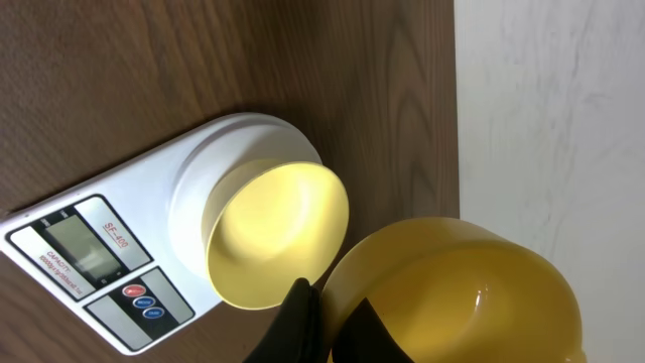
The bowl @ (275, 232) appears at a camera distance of 28.3cm.
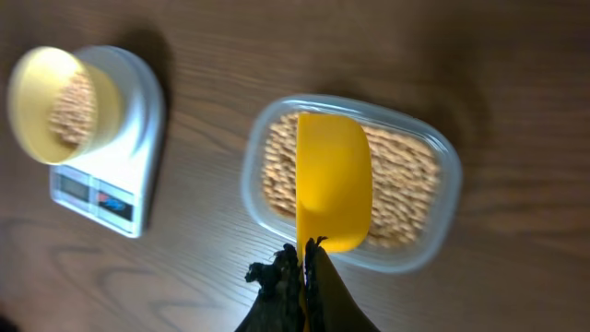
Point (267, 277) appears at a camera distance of 7.8cm.
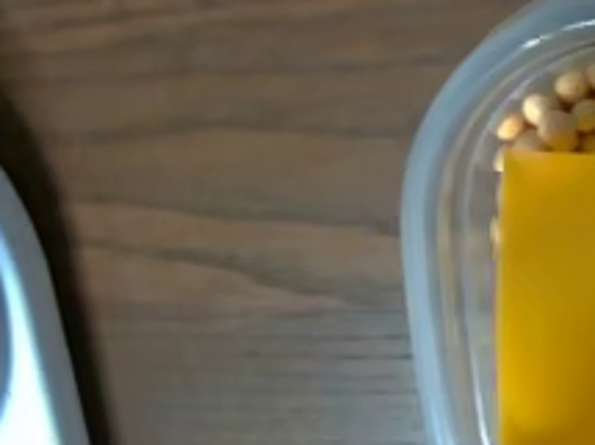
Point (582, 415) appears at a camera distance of 10.3cm.
